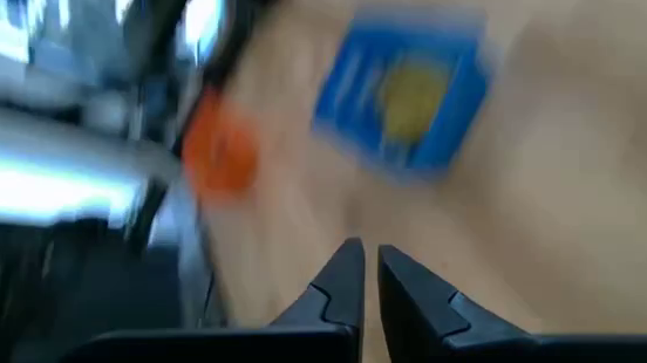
Prompt: Estimate the camera's range to the spot at [615, 18]. (Unit: inches) Answer in JSON.
Response: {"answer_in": 9.9}

Prompt: Given the spot at [292, 86] and the spot at [423, 56], return the one closer to the camera. Answer in JSON.
Response: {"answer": "spot at [423, 56]"}

Prompt: camera-to-spot at [403, 86] minus camera-to-spot at [615, 209] in inches? Answer in JSON.
Response: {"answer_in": 5.8}

